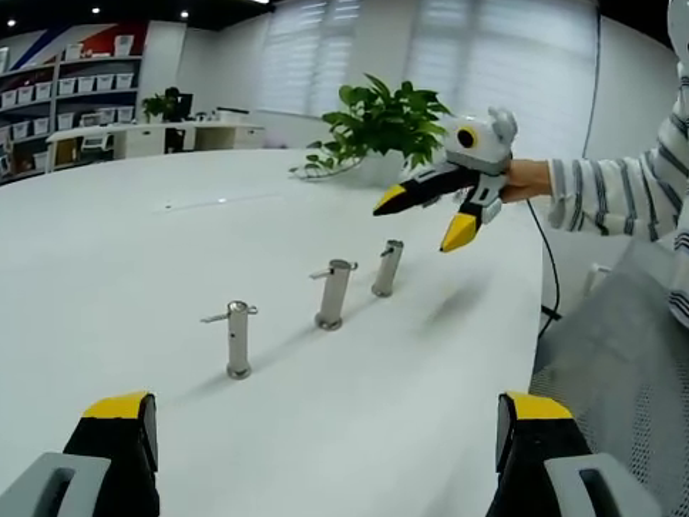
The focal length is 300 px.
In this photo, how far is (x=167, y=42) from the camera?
337.9 cm

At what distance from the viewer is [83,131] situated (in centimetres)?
184.5

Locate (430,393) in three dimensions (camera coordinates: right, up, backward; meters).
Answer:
(0.074, -0.112, -0.228)

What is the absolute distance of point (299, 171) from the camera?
0.92 metres

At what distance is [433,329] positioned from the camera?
31.2 cm

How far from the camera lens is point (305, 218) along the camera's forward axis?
539 millimetres

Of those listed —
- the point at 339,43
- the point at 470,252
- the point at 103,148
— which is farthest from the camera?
the point at 103,148

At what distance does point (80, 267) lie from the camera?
260 millimetres

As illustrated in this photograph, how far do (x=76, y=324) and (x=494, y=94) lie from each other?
274.1 cm

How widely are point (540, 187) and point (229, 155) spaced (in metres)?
1.00

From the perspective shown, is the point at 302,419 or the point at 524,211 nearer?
the point at 302,419

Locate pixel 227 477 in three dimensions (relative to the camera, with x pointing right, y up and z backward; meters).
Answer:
(-0.066, -0.128, -0.132)

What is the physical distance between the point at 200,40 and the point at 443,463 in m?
6.01

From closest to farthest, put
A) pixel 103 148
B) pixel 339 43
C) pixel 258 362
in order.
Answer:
1. pixel 258 362
2. pixel 339 43
3. pixel 103 148

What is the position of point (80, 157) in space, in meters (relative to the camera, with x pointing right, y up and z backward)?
(-3.661, 1.480, -2.842)

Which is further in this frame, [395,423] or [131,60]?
[131,60]

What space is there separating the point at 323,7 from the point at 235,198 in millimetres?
3631

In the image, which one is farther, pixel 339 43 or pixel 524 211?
pixel 339 43

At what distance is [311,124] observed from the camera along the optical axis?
3.23 m

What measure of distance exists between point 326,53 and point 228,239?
3392 millimetres

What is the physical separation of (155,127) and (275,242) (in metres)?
2.67

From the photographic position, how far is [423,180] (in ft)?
1.11

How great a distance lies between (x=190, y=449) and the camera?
140 millimetres
